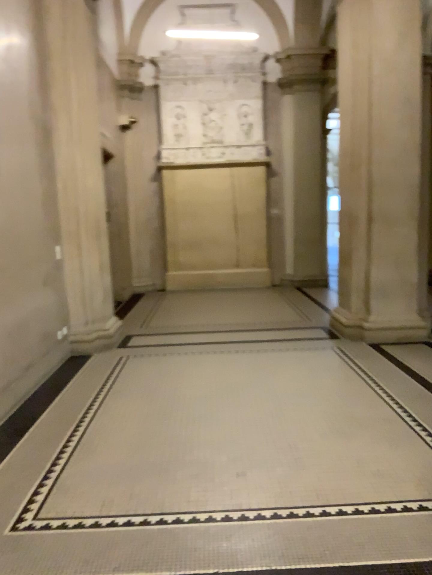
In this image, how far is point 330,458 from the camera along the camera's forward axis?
2.87m

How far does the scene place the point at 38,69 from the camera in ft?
16.0

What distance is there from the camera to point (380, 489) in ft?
8.28

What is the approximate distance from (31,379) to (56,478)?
5.41 feet

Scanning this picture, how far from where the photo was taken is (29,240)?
4.35 meters

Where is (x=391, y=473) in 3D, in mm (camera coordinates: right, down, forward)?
(961, 1037, 2668)

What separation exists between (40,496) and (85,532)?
0.46 meters

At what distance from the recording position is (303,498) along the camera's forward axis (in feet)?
8.11

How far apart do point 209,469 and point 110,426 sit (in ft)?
3.15

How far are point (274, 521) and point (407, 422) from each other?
1453 mm

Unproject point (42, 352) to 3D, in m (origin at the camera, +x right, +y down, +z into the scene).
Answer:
(-1.66, 0.64, 4.63)

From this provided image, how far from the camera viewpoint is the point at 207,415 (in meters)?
3.58

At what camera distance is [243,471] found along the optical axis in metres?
2.76

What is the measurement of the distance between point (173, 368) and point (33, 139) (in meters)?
2.59

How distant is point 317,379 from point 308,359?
621 mm

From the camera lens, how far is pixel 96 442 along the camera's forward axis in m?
3.21

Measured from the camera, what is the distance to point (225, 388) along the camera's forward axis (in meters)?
4.14

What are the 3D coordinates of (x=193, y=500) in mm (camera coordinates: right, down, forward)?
(-120, 1110, 2496)
